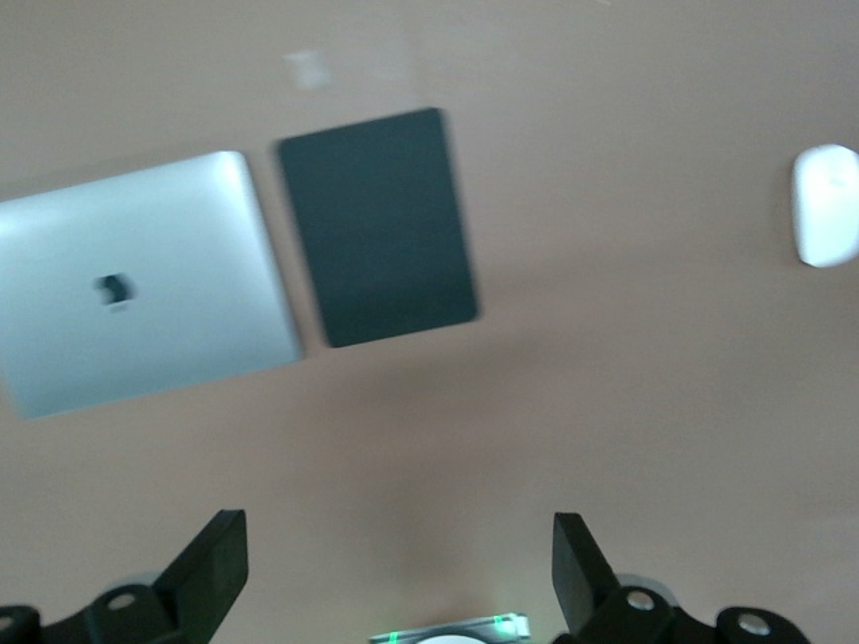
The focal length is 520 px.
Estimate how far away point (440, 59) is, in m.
0.460
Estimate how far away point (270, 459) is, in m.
0.569
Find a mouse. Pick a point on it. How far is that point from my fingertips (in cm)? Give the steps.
Where the fingertips would meet: at (401, 524), depth ≈ 16.4 cm
Mouse: at (826, 204), depth ≈ 49.4 cm
Ahead = object depth − fingertip depth = 49.4 − 16.4 = 33.0 cm
Right of the fingertips ≈ 38.7 cm
Down from the fingertips ≈ -18.1 cm
Distance = √(ahead² + right² + down²) = √(33.0² + 38.7² + (-18.1)²) = 54.0 cm
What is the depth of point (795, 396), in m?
0.565
